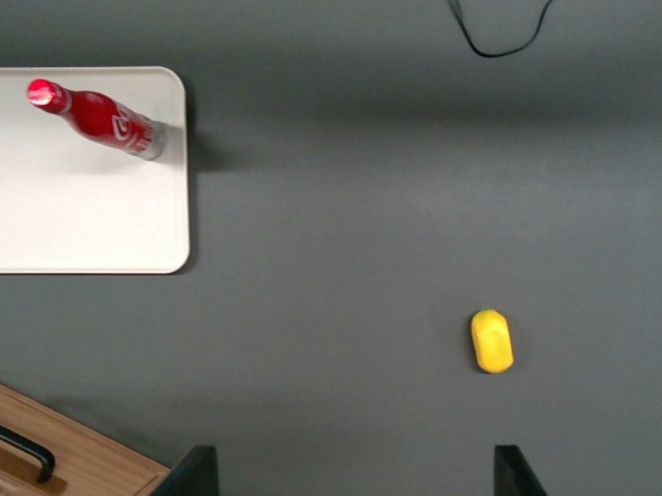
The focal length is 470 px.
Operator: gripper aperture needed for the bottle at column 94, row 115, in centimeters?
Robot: 4.9
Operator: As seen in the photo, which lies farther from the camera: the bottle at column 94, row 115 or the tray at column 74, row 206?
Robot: tray
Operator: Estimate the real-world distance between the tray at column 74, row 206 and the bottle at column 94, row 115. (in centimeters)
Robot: 19.2
